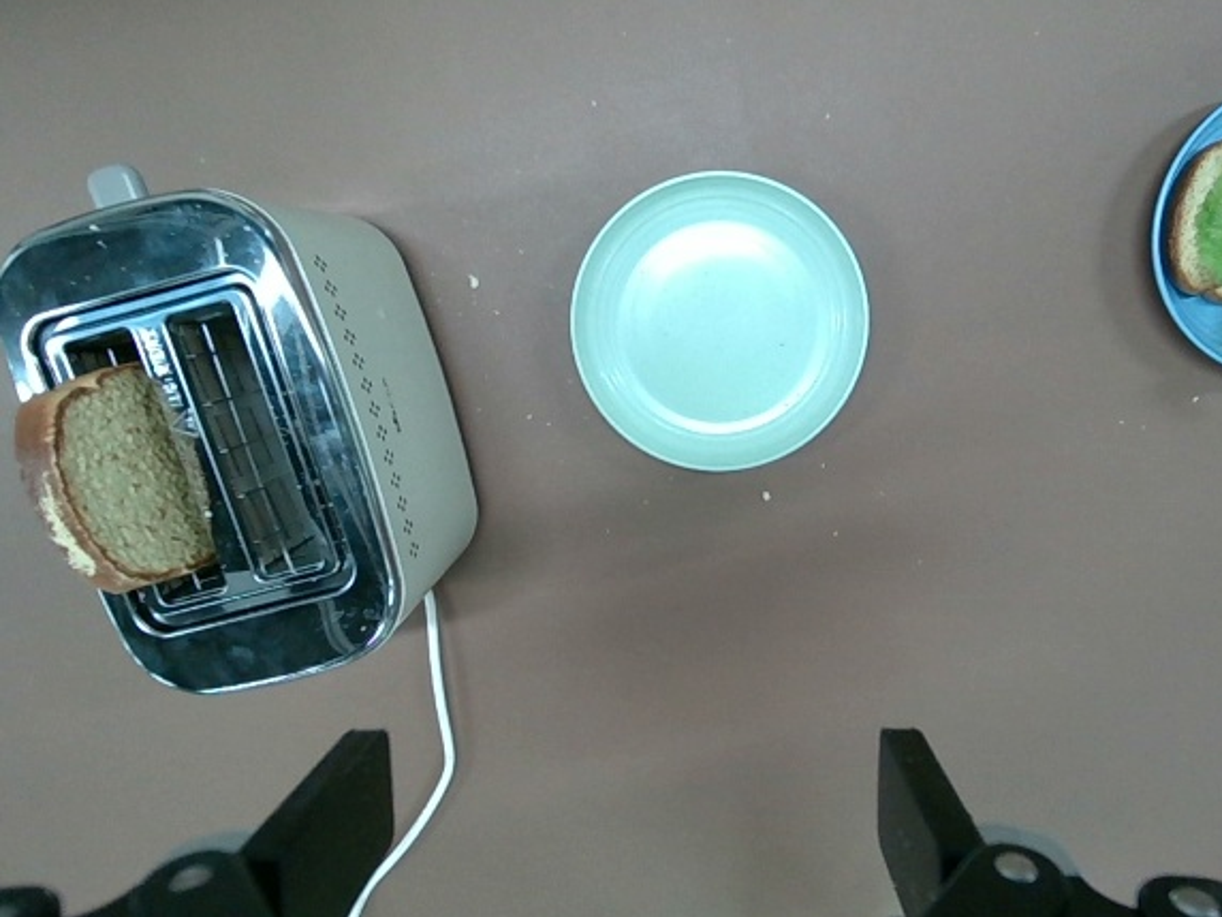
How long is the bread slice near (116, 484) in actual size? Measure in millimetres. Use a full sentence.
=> Based on the photo, the length of the bread slice near (116, 484) is estimated at 101mm.
